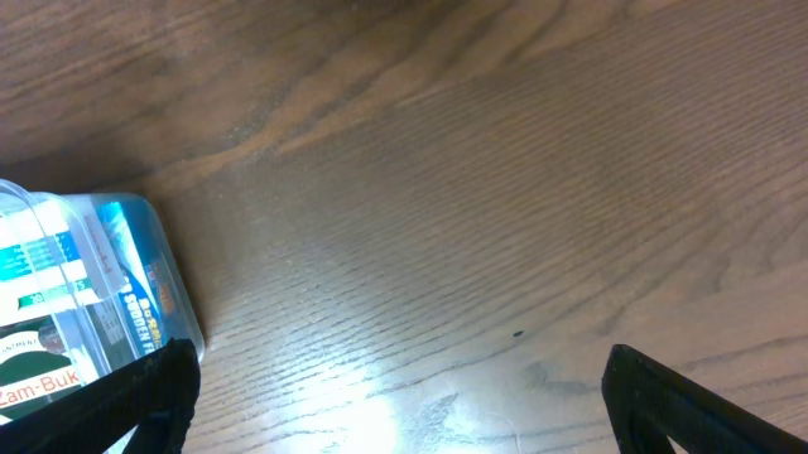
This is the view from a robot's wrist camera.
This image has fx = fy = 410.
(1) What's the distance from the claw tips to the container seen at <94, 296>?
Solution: 17.7 centimetres.
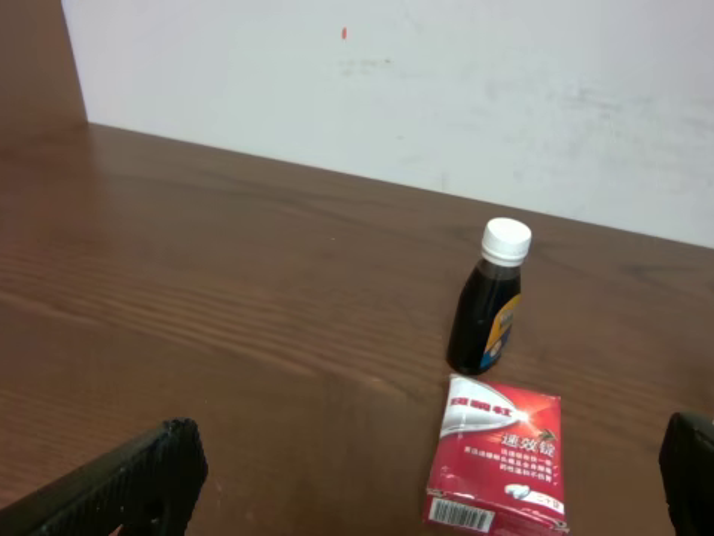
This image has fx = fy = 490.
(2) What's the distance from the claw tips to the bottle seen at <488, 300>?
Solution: 23.0 centimetres.
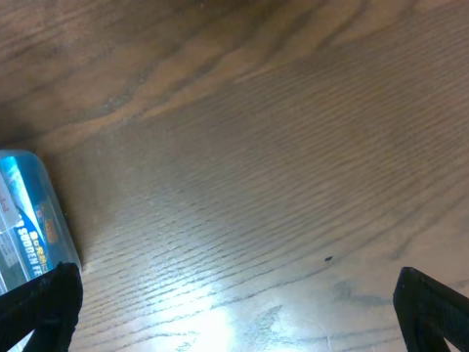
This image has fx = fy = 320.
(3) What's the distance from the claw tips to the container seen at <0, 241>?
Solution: 17.8 centimetres.
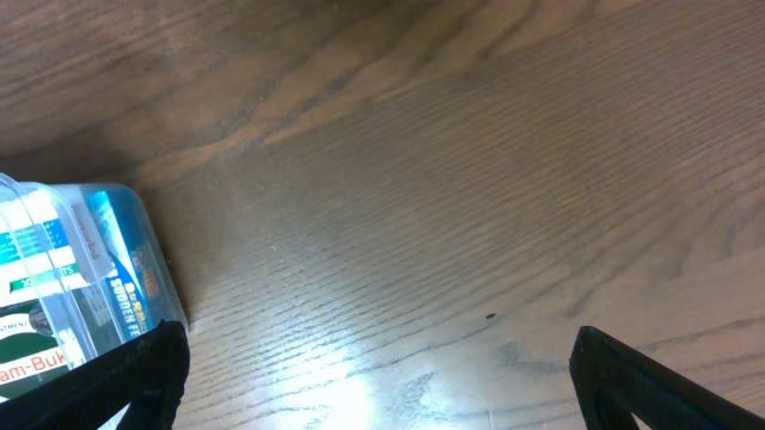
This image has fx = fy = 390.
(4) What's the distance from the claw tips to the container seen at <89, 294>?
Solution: 17.8 centimetres.
